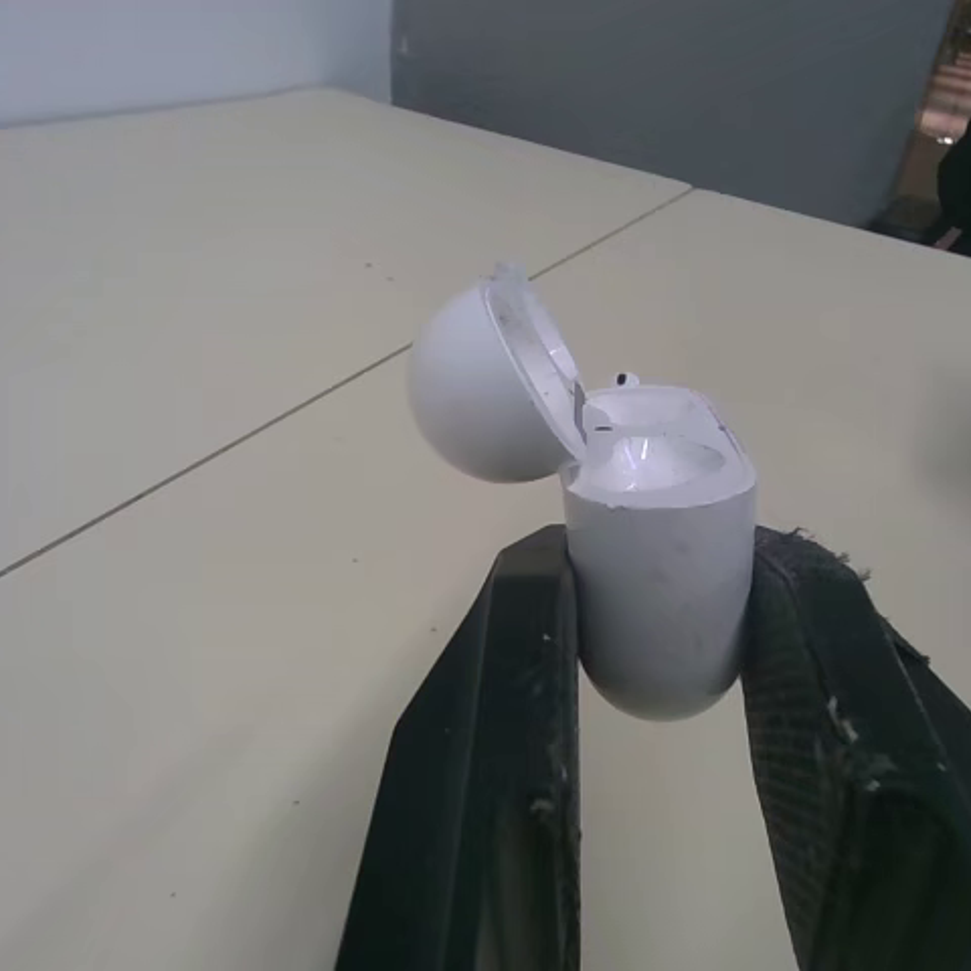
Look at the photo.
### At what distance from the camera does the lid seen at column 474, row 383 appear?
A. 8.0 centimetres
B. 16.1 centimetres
A

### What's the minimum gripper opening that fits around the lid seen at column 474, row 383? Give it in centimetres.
1.8 centimetres

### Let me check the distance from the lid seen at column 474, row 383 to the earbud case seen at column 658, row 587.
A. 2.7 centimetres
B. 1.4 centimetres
A

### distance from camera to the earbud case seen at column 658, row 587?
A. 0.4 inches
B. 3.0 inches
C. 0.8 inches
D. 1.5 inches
B

